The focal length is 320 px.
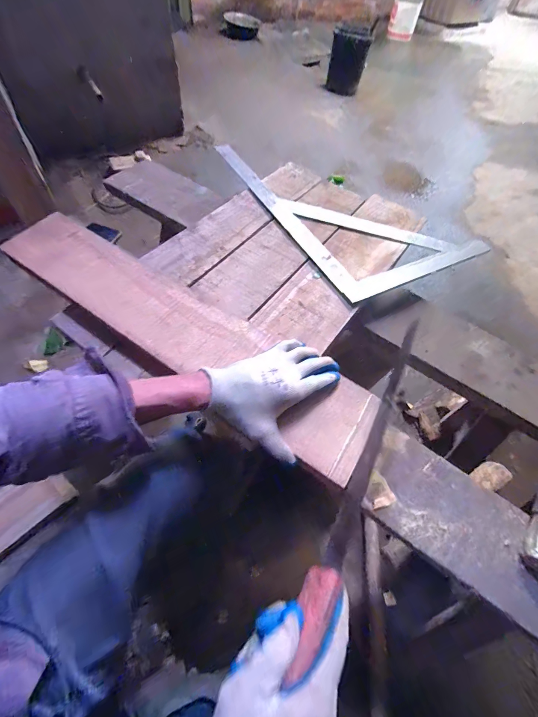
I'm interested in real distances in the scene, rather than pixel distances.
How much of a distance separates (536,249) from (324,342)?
1.882 m

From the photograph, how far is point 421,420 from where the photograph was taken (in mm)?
1036

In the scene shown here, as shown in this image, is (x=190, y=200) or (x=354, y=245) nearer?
(x=354, y=245)

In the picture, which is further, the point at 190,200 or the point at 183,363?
the point at 190,200

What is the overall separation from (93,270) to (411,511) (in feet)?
2.008

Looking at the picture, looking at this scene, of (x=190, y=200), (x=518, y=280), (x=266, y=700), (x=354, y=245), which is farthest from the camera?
(x=518, y=280)

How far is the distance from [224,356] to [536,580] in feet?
1.601

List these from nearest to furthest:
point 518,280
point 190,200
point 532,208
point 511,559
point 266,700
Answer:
point 266,700 → point 511,559 → point 190,200 → point 518,280 → point 532,208

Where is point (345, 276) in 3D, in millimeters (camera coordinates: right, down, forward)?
(144, -154, 597)

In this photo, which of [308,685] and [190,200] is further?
[190,200]

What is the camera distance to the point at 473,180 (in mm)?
2211

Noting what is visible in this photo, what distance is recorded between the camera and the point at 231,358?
459 mm

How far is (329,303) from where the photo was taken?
1.881 ft

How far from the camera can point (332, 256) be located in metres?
0.632

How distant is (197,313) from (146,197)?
0.431 metres

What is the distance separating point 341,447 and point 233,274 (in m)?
0.370

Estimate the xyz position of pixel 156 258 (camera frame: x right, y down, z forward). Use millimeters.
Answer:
(-216, -193, 613)

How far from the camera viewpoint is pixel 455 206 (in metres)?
1.835

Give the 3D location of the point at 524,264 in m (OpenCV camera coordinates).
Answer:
(1.352, -0.501, 1.680)

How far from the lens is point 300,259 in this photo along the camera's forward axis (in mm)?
627

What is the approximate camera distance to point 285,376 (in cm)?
40.7

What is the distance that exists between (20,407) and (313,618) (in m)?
0.311

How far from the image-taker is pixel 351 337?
1.802ft
